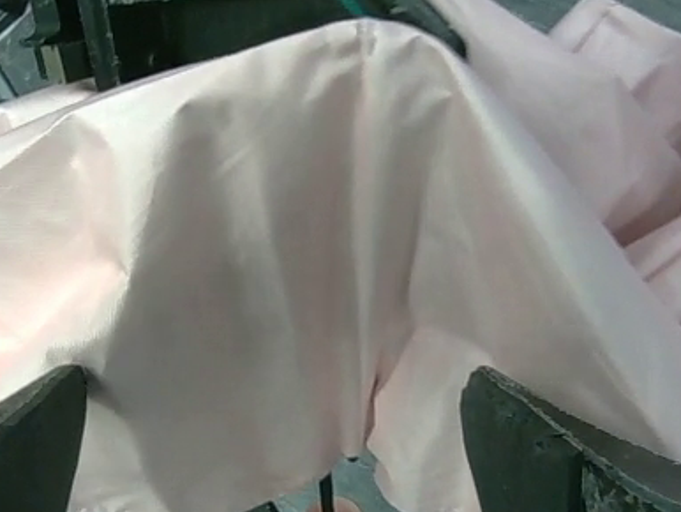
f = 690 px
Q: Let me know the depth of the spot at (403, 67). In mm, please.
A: 124 millimetres.
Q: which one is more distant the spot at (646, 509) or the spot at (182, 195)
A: The spot at (182, 195).
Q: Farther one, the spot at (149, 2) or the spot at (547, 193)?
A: The spot at (149, 2).
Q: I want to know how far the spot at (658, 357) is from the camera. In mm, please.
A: 125 millimetres.
